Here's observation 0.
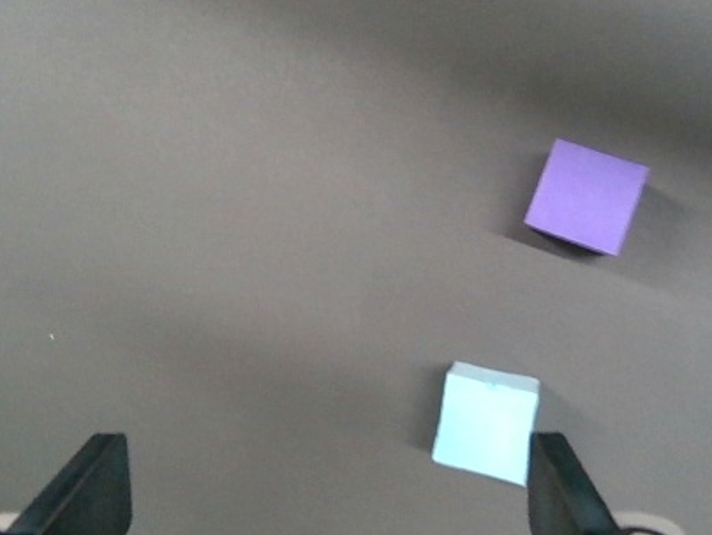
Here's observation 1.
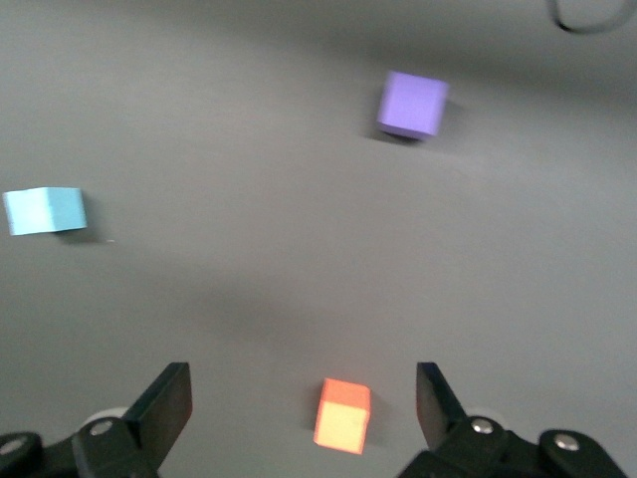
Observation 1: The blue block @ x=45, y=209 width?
61 millimetres.

